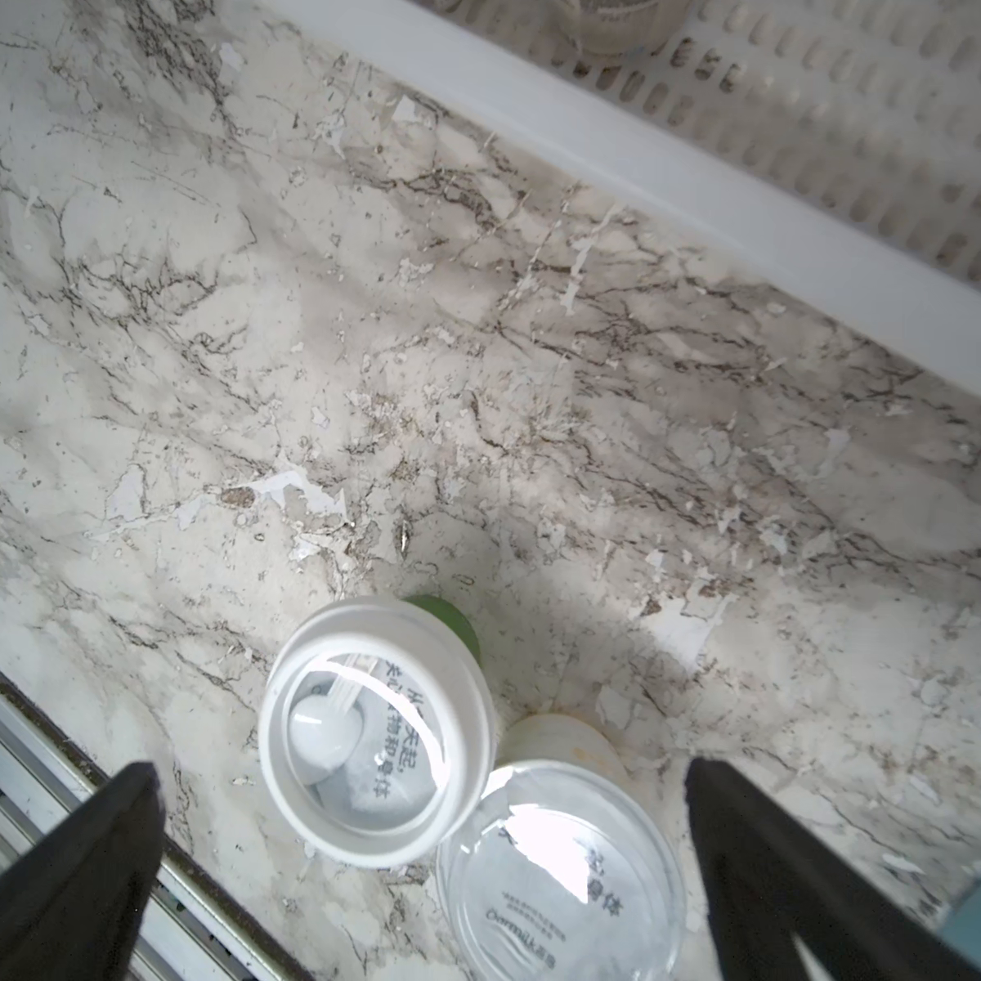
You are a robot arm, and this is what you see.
The white perforated basket @ x=938, y=161, as compared with the yogurt jar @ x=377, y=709, is found further to the right in the image.
Vertical direction in the photo, the yogurt jar to the white perforated basket @ x=938, y=161: up.
